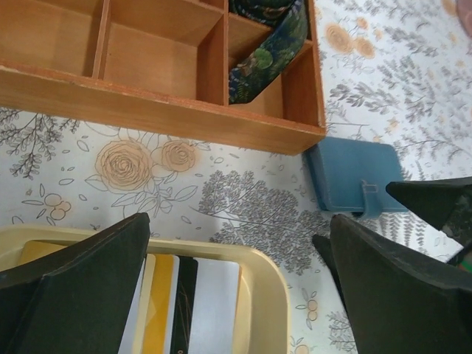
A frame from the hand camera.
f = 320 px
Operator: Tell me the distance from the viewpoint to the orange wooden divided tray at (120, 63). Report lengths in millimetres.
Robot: 245mm.
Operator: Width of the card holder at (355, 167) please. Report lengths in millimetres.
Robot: 74mm.
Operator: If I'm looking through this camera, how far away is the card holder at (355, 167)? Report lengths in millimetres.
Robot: 293mm.
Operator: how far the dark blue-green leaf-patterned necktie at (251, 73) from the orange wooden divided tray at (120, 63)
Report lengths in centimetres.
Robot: 10.4cm.
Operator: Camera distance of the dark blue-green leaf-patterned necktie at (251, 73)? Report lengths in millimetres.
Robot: 264mm.
